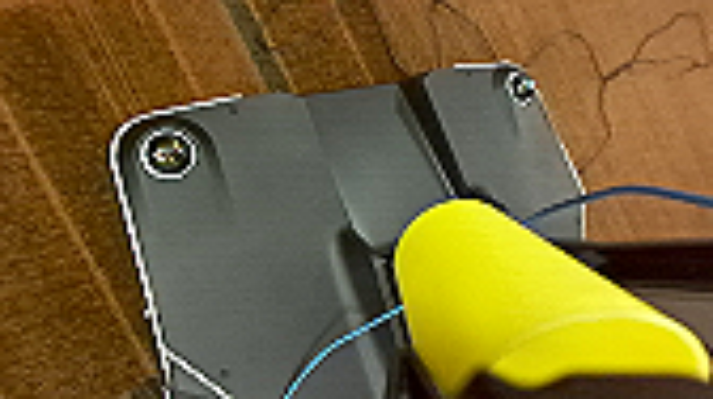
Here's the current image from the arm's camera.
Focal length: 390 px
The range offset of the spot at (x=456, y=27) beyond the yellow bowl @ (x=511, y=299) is 91 centimeters.
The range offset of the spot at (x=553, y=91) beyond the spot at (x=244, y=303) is 71 centimeters.
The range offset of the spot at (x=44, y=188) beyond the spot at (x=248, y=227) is 19 centimeters.
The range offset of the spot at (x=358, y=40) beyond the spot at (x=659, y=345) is 79 centimeters.
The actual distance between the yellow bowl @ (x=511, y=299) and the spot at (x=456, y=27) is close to 105 centimeters.
